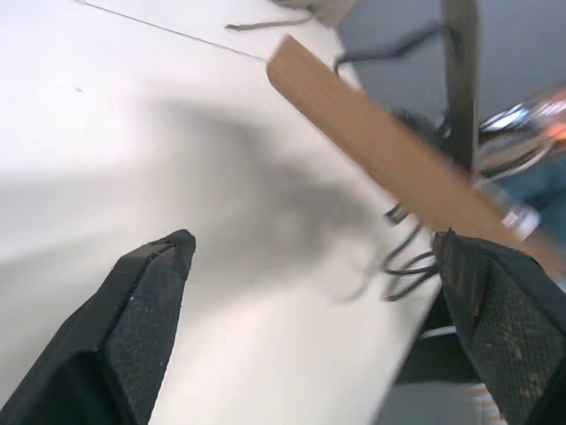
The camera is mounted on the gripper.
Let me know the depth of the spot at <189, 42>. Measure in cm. I'd estimate 31 centimeters.
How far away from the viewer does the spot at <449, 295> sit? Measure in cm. The spot at <449, 295> sits about 9 centimeters away.
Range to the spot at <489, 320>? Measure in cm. Approximately 7 centimeters.
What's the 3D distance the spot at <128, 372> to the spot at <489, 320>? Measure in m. Somewhere around 0.07 meters.
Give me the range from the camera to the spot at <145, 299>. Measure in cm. Maybe 7 centimeters.
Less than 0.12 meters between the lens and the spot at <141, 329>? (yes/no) Yes
